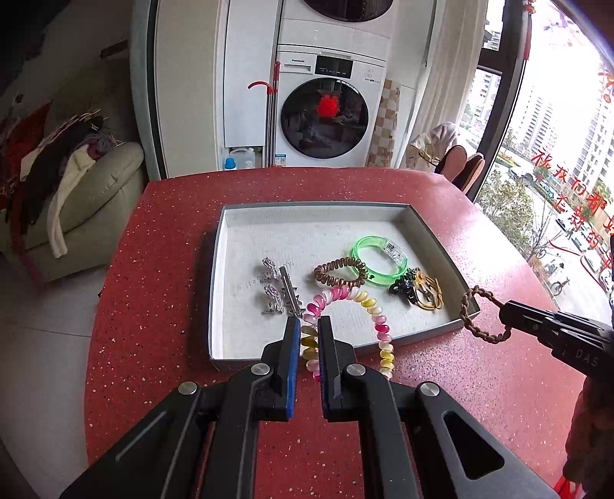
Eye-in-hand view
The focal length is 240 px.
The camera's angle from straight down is 46 deg.
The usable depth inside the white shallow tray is 2.9cm.
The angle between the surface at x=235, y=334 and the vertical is 89 deg.
